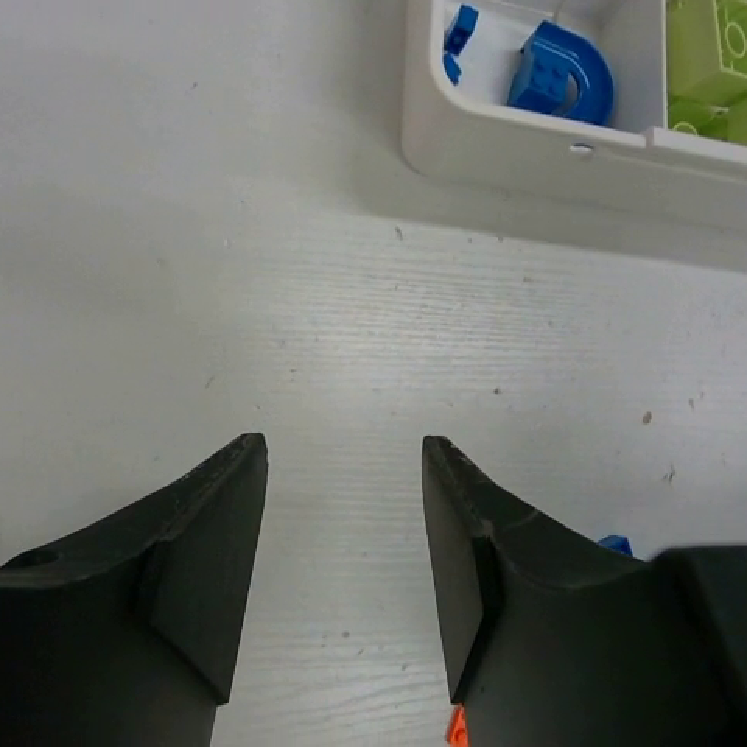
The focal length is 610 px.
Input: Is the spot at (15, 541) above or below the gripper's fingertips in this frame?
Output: below
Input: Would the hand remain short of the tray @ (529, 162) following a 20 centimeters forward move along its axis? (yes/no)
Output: no
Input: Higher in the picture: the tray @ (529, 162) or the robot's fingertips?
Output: the tray @ (529, 162)
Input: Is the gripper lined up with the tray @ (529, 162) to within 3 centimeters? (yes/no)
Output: no
